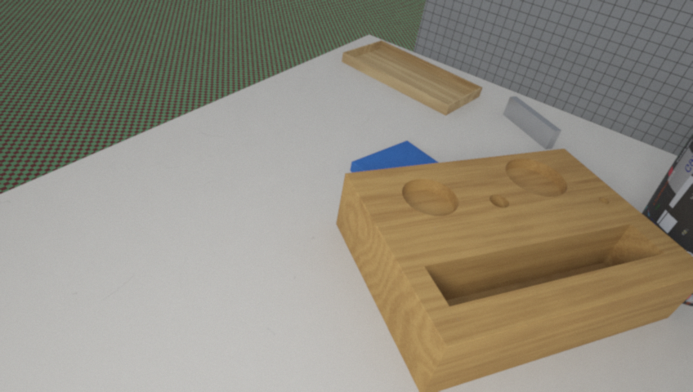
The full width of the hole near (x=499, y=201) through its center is 1.5 cm.
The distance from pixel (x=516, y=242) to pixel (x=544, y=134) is 25.8 cm.
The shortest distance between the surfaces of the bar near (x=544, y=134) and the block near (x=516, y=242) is 9.0 cm.
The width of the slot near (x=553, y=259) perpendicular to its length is 3.1 cm.
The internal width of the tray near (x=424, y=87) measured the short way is 8.1 cm.
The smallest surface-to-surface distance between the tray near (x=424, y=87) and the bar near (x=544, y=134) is 4.3 cm.
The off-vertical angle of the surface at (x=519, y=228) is 90 deg.
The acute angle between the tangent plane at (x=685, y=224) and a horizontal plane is 86 deg.
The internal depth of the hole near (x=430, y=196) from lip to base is 1.1 cm.
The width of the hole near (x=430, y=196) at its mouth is 4.3 cm.
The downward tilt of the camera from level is 39 deg.
